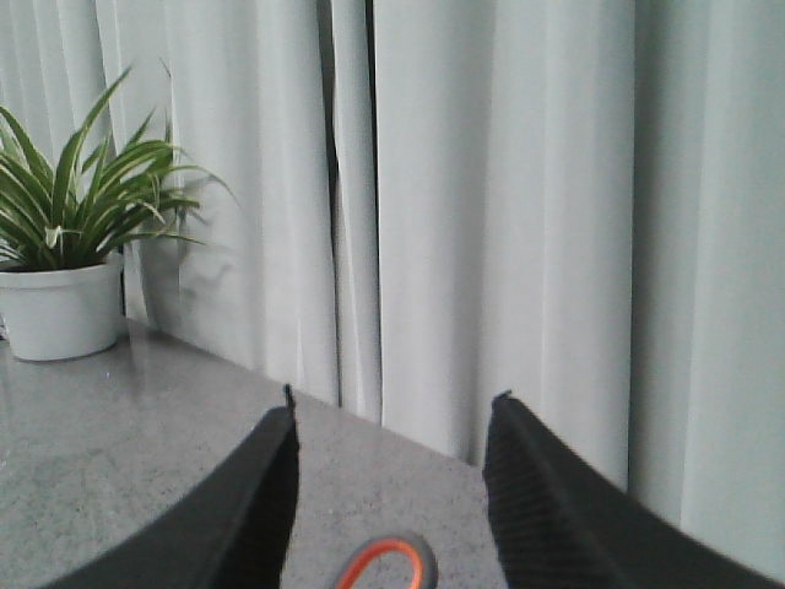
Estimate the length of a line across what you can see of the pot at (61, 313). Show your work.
True span ≈ 13.1 cm
Edges: (59, 271), (68, 357)
Apparent span = √((68 - 59)² + (357 - 271)²) = 86 px
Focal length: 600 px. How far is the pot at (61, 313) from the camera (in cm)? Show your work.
Distance = focal length × true span / apparent span = 600 × 13.1 / 86 = 91.4 cm
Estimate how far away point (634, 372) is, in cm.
48.8
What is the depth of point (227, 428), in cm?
65.4
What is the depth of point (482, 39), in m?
0.531
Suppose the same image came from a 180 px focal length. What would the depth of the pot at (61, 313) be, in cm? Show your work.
Distance = focal length × true span / apparent span = 180 × 13.1 / 86 = 27.4 cm
